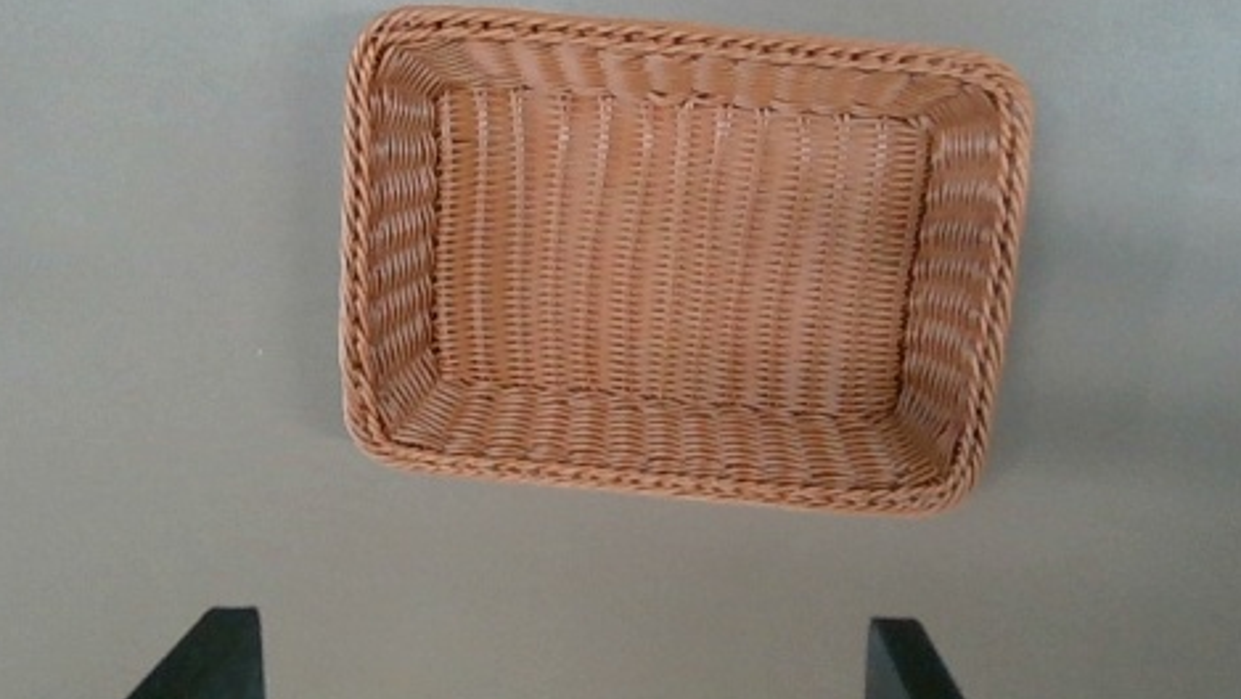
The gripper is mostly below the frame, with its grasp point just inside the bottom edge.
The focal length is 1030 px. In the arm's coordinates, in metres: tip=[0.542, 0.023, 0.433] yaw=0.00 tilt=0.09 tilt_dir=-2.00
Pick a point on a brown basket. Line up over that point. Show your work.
Brown basket: at (678, 260)
Where the gripper would land: (639, 270)
Error right in the image ≈ 0.022 m
Error up in the image ≈ 0.005 m
Image right, in the arm's axes = (cos(yaw), sin(yaw)) = (cos(0.00), sin(0.00)) = (1.000, 0.000)
Image up, in the arm's axes = (-sin(yaw), cos(yaw)) = (0.000, 1.000)
Move = error right · image right + error up · image up = 0.022 · (1.000, 0.000) + 0.005 · (0.000, 1.000) = (0.022, 0.005) m
Goal = tip + move = (0.542, 0.023) + (0.022, 0.005) = (0.564, 0.028) m
Distance to move = √(0.022² + 0.005²) = 0.023 m
Lined up before moving (within 0.02 m)? 0.023 ≥ 0.02, so no
